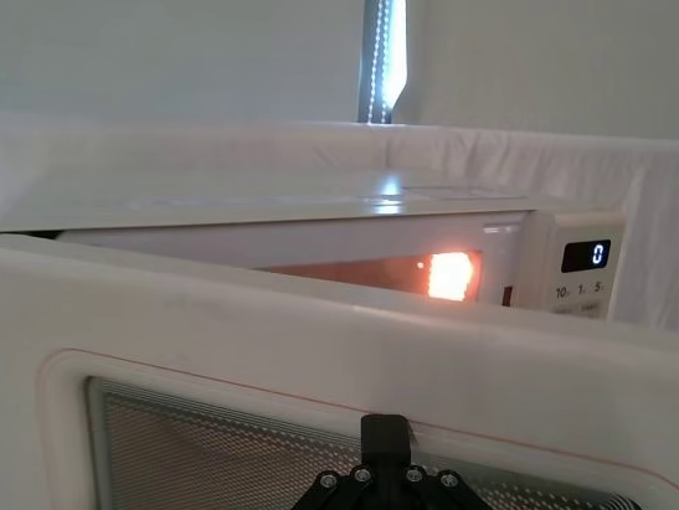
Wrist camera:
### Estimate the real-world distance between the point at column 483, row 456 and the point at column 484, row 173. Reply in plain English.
Taking depth into account, the point at column 483, row 456 and the point at column 484, row 173 are 60.2 centimeters apart.

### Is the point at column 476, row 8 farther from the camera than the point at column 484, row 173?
Yes

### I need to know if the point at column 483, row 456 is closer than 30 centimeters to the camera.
Yes

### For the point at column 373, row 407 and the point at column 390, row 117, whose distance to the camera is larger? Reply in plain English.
Of the point at column 373, row 407 and the point at column 390, row 117, the one with the larger depth is the point at column 390, row 117.

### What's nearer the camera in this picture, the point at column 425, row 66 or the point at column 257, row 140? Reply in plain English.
Depth-wise, of the point at column 425, row 66 and the point at column 257, row 140, the nearer is the point at column 257, row 140.

